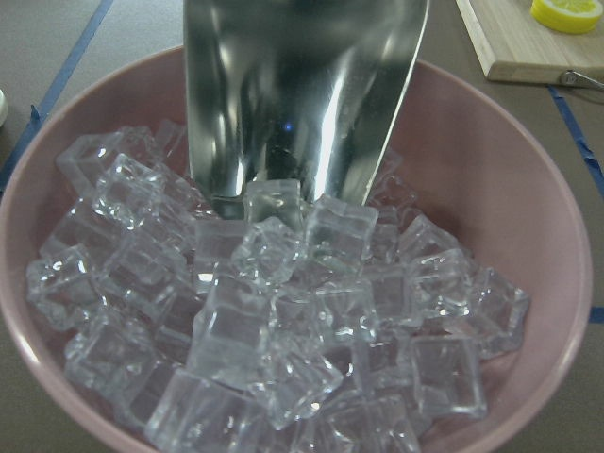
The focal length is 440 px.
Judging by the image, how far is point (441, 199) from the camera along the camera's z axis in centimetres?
22.1

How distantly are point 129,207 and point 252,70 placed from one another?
0.08m

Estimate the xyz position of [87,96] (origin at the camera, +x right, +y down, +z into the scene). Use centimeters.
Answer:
(-8.7, -5.3, 17.7)

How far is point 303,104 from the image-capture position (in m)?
0.19

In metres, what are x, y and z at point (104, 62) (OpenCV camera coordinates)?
(-0.158, -0.133, 0.350)

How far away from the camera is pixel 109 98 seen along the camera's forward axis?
185 mm

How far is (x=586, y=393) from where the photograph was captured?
0.22 m

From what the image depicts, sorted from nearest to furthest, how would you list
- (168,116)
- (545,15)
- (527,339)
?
(527,339)
(168,116)
(545,15)

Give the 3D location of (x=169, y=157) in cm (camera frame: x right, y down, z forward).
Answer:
(-6.2, -3.4, 20.5)

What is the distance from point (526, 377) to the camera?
0.15 metres

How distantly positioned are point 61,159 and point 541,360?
18.7 centimetres

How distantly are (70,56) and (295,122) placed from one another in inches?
10.25

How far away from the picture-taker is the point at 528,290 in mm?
174

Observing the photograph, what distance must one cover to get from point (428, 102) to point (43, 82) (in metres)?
0.29

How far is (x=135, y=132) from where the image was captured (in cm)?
19.6

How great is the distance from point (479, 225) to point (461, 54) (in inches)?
9.86

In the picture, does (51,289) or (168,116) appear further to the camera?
(168,116)

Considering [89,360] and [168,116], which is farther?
[168,116]

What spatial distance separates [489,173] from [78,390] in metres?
0.18

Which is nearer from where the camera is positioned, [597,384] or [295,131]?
[295,131]

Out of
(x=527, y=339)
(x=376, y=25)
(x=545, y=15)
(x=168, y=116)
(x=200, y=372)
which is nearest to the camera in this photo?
(x=200, y=372)

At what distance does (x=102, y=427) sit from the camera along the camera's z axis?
0.12 metres

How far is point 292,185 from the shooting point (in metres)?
0.19
